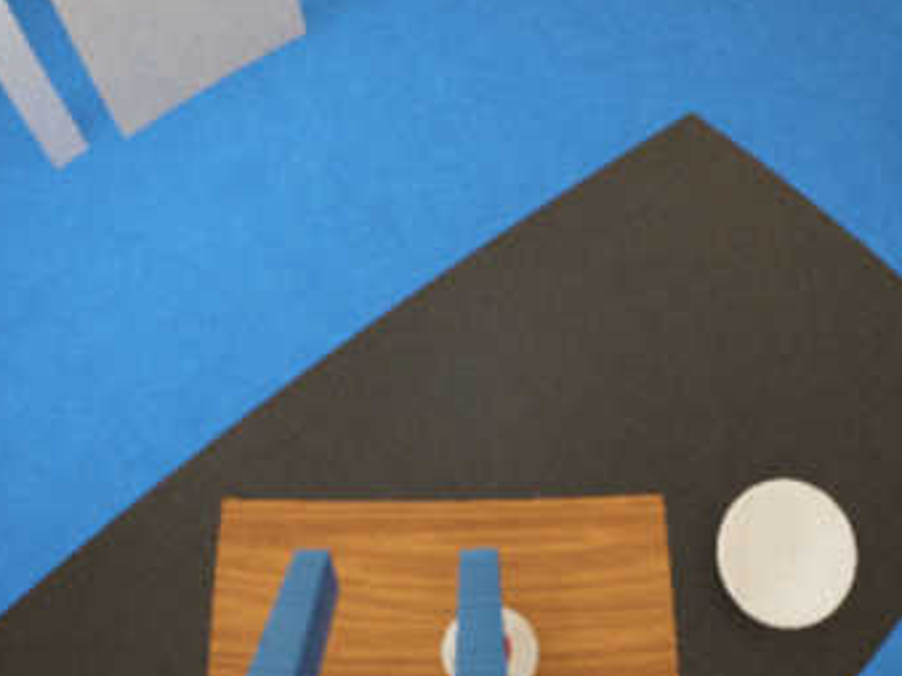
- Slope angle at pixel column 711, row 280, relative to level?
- approx. 0°
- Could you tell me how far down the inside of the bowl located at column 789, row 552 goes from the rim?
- approx. 0.035 metres
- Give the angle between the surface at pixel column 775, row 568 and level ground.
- approx. 0°
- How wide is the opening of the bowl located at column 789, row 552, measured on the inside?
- approx. 0.120 metres
